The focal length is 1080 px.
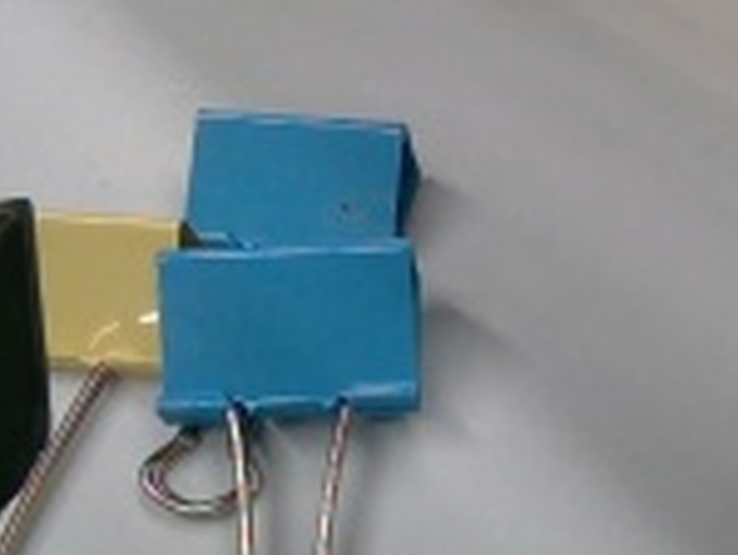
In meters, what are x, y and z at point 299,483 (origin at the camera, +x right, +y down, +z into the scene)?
(-0.011, 0.032, 0.180)

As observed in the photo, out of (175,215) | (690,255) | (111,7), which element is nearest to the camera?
(690,255)

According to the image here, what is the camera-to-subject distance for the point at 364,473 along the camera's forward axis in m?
0.179

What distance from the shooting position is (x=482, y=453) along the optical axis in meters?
0.178

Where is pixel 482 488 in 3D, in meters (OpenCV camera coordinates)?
(0.018, 0.033, 0.174)

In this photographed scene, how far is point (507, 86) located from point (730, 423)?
9.2cm

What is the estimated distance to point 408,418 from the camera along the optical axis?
0.603 feet

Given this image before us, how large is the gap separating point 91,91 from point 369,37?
0.065 metres

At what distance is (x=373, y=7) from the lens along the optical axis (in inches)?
10.10

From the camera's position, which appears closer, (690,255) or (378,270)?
(378,270)

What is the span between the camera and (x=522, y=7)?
248 mm

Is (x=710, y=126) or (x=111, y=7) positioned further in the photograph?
(x=111, y=7)

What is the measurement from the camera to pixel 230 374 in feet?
0.582

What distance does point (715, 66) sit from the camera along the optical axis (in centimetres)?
22.5

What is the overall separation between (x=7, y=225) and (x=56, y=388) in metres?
0.121

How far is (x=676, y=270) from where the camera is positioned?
194 millimetres

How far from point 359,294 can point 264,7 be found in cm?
11.4
